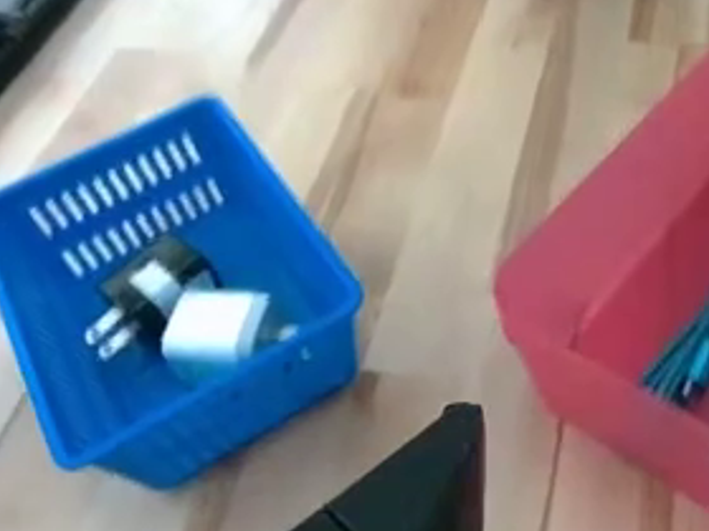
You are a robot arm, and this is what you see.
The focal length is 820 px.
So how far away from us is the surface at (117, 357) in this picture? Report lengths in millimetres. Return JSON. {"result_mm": 369}
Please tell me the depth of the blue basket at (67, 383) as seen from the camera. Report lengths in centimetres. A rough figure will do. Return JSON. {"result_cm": 33}
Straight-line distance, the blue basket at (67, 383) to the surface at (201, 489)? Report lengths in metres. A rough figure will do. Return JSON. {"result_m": 0.06}
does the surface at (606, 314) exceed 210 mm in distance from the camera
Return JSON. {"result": true}
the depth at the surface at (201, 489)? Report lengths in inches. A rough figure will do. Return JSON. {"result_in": 13}
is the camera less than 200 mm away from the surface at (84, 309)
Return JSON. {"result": false}
